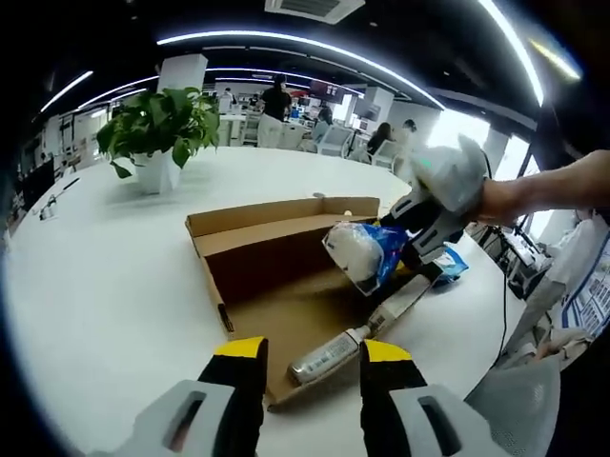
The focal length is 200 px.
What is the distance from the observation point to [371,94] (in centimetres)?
424.9

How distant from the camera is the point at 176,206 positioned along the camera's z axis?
38.9 centimetres

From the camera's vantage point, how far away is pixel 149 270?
9.48 inches

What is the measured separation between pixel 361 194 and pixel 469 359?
59.7 centimetres

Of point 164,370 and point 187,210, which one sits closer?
point 164,370

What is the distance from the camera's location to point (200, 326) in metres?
0.21

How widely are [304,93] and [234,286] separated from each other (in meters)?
6.34

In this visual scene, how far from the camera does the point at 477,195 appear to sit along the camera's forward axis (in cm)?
15.1

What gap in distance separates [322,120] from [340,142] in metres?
0.41

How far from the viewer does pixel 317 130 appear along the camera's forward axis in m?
2.40

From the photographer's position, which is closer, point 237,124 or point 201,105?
point 201,105

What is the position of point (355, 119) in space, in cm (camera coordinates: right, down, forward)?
(73.3, -229.2, 301.3)

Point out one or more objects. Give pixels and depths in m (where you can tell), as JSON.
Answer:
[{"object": "white table", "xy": [95, 286]}, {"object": "pack", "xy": [362, 252], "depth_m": 0.210}]

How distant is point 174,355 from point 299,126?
10.136ft

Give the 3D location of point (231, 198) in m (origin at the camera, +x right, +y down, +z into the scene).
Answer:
(-0.207, -0.122, 0.462)

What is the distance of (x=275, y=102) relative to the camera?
204.3 cm

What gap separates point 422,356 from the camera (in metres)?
0.24
